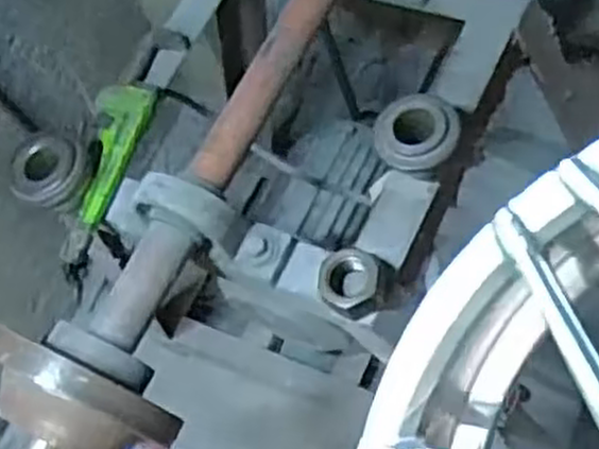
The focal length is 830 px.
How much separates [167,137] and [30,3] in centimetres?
35.1

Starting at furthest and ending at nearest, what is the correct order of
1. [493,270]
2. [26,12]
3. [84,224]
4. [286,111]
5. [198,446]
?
[286,111] > [198,446] > [26,12] > [84,224] > [493,270]

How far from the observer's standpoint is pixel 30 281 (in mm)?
1278

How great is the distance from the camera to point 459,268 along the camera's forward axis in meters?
0.44

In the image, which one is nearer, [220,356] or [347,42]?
[220,356]

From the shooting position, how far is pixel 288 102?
4.550ft

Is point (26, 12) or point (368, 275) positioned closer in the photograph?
point (368, 275)

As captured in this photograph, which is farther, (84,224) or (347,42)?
(347,42)

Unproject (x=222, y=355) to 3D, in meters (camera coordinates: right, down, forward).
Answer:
(-0.117, 0.199, 1.282)

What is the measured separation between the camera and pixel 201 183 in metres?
0.70

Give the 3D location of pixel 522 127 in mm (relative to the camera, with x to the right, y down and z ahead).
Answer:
(344, -150, 1274)

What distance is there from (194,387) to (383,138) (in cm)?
70.2

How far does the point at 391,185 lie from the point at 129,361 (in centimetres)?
26.5

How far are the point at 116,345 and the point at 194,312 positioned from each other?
2.185 feet

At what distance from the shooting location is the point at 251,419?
1.24 meters

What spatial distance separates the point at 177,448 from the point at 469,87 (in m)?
0.76

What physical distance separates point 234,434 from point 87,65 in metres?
0.59

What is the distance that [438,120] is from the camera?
27.11 inches

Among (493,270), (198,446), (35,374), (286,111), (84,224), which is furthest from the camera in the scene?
(286,111)

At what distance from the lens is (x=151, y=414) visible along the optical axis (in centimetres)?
63.2

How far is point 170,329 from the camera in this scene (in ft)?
4.26

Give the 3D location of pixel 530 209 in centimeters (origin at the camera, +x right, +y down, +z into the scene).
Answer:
(11.8, -0.8, 42.0)

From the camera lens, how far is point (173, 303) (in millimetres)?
1300
